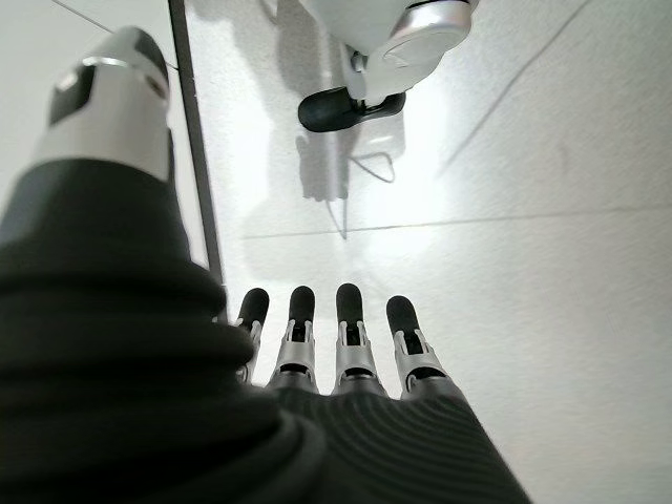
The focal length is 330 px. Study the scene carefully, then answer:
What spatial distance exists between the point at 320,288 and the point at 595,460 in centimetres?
51.8

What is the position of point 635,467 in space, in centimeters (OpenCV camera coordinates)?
(51.9, 37.4, 54.2)

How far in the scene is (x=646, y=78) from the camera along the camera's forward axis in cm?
50.0

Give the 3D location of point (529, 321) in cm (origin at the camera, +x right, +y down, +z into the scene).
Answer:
(34.4, 13.7, 53.8)

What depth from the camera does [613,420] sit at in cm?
54.0

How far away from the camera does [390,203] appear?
554 millimetres

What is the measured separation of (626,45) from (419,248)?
1.386 ft

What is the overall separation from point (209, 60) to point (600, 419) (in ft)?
2.867

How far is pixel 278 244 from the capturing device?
59.2 centimetres

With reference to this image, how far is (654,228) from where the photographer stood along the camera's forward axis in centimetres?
51.6

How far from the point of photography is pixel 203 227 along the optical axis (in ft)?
1.844

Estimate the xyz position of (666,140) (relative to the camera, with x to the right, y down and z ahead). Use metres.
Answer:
(0.526, -0.143, 0.504)

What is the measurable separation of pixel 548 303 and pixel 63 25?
0.726 metres

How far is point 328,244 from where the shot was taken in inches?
22.66

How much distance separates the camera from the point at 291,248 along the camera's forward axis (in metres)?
0.588

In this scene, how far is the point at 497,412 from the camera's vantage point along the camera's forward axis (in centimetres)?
55.3

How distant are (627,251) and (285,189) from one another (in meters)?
0.549

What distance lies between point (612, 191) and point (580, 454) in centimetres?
42.2
